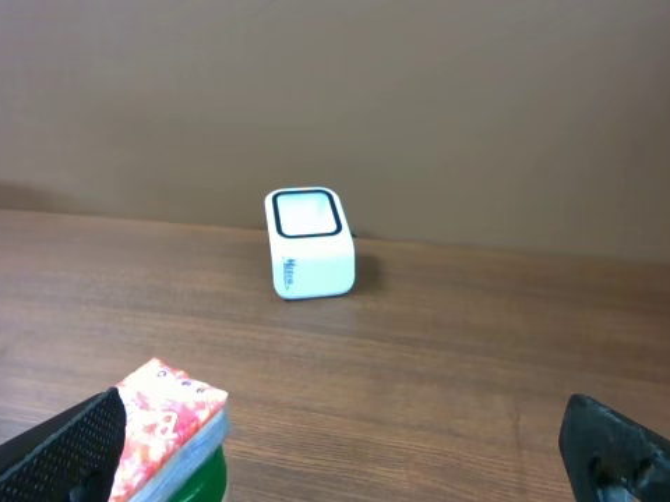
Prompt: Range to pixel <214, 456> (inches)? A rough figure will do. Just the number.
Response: 8

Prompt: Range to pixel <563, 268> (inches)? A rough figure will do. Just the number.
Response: 22

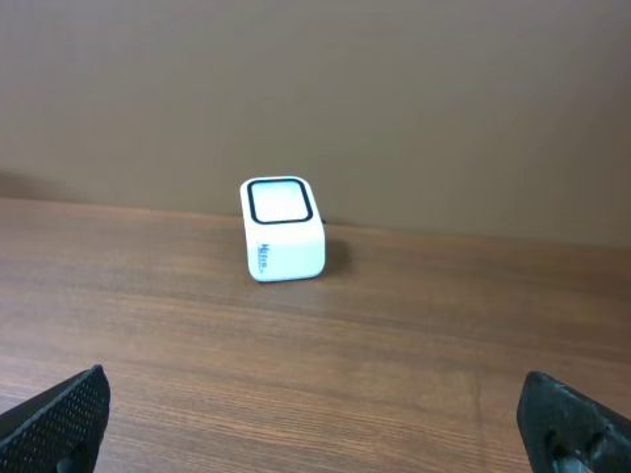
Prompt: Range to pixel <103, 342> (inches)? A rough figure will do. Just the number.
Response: 15

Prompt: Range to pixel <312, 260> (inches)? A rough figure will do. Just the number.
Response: 19

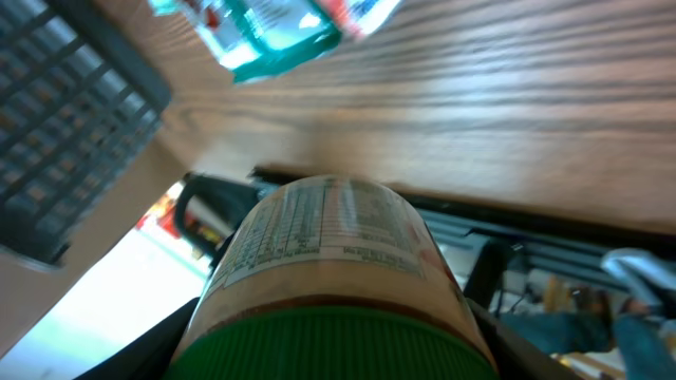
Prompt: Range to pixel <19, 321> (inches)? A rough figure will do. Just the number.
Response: 28

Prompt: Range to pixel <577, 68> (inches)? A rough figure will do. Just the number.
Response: 6

